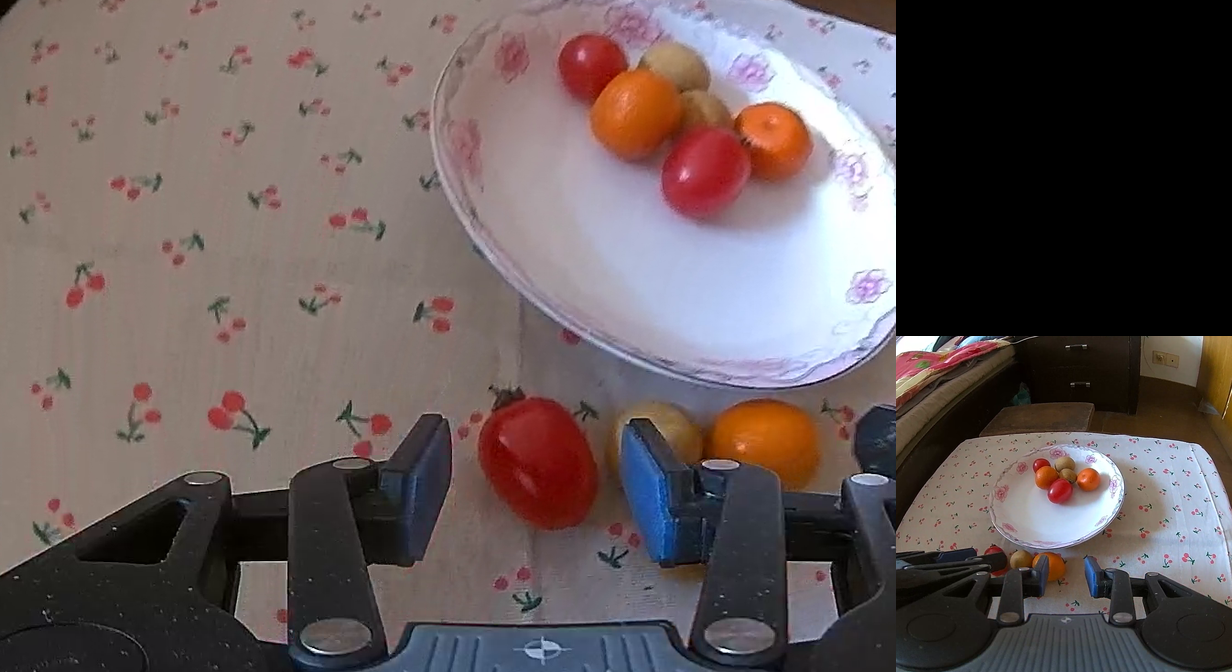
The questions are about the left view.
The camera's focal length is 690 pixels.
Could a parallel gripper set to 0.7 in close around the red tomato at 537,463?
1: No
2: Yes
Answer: 1
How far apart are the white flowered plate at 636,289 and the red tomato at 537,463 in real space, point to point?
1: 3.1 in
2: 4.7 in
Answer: 1
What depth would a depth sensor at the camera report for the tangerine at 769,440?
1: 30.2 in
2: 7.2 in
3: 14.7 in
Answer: 2
